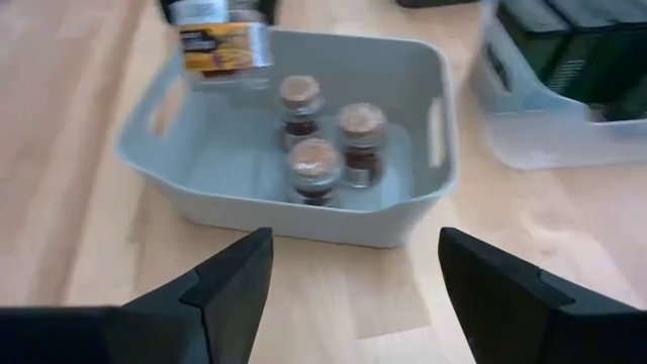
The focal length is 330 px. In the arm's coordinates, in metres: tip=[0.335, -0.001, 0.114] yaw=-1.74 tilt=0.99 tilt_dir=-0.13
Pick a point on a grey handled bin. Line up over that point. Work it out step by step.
Grey handled bin: pixel (303, 218)
Going straight down, the gripper lands at: (353, 325)
Gap right in the picture ≈ -0.030 m
Gap up in the picture ≈ 0.054 m
Picture right, in the arm's axes = (cos(yaw), sin(yaw)) = (cos(-1.74), sin(-1.74)) = (-0.168, -0.986)
Picture up, in the arm's axes = (-sin(yaw), cos(yaw)) = (0.986, -0.168)
Move = gap right * picture right + gap up * picture up = -0.030 * (-0.168, -0.986) + 0.054 * (0.986, -0.168) = (0.058, 0.021) m
Goal = tip + move = (0.335, -0.001) + (0.058, 0.021) = (0.393, 0.020) m
Length of the move = sqrt(0.058^2 + 0.021^2) = 0.062 m
Already lined up (within 0.02 m)? 0.062 >= 0.02, so no
